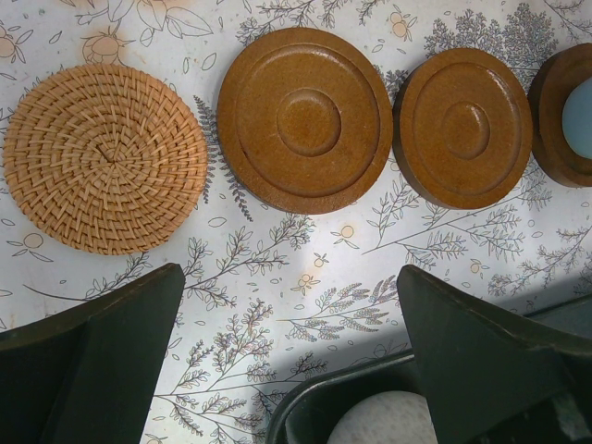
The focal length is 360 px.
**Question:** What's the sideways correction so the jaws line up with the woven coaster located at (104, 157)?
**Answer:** Left by 9.7cm

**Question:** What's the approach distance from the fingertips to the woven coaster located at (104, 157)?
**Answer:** 6.6cm

